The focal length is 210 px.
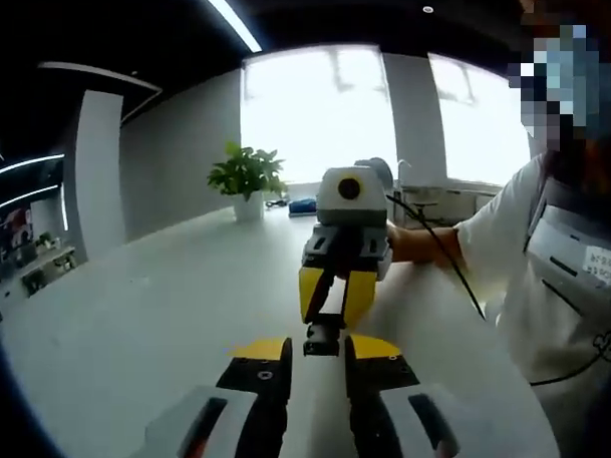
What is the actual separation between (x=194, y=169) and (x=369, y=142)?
235.6 cm

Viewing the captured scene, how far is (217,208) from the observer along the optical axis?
2.738 metres

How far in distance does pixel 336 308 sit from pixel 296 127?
8.023ft

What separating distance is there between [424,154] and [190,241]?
7.813 feet

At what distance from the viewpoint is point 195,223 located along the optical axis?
42.69 inches

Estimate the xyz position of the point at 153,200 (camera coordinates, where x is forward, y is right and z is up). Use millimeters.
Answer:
(2918, -2590, 509)

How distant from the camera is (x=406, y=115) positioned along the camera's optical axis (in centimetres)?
197.2

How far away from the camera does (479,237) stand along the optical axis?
0.301 m

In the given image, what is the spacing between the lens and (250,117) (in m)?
2.375

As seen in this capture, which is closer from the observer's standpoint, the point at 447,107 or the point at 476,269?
the point at 476,269

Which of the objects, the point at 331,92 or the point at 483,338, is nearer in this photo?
the point at 483,338

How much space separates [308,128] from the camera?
2.302 metres

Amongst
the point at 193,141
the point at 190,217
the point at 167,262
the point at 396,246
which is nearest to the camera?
the point at 396,246

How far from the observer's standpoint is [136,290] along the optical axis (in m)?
0.323

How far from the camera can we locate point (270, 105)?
2.298 metres

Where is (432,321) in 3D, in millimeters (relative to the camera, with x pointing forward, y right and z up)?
(196, 146, -105)

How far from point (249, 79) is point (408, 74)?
6.583ft

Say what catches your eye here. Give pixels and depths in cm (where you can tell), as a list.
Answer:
- white shirt [502,231]
- white table [133,318]
- potted plant [247,177]: 89.7 cm
